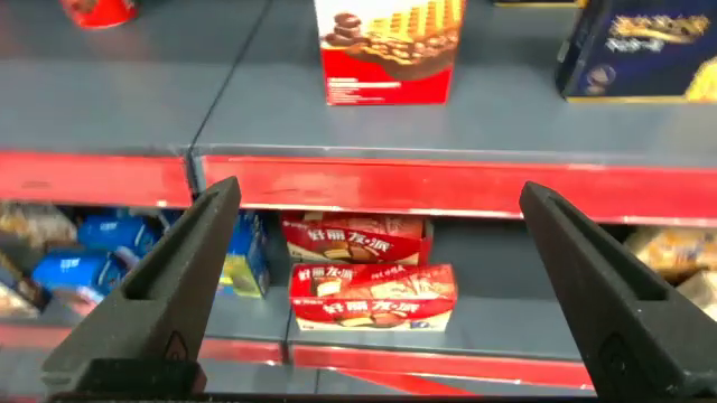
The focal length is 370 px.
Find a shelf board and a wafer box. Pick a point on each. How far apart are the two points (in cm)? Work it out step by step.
Shelf board: pixel (317, 157), depth ≈ 27.9 cm
Wafer box: pixel (387, 39), depth ≈ 26.4 cm
Gap across the image ≈ 9.8 cm
Depth gap = 27.9 - 26.4 = 1.5 cm
Straight-line distance = √(gap across the image² + depth gap²) = √(9.8² + 1.5²) = 9.9 cm
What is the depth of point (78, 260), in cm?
54.1
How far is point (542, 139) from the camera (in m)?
0.272
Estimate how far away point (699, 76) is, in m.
0.279
